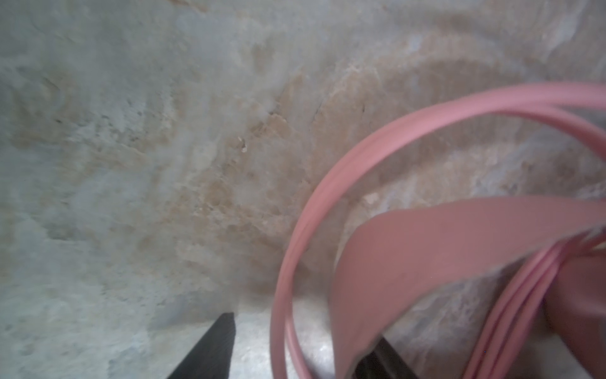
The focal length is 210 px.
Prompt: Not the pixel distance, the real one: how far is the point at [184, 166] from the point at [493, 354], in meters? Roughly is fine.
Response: Roughly 0.19 meters.

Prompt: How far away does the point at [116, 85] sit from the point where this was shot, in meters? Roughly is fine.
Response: Roughly 0.09 meters.

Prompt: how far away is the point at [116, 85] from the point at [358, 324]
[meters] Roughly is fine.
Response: Roughly 0.13 meters.

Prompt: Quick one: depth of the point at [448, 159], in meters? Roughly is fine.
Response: Roughly 0.11 meters.

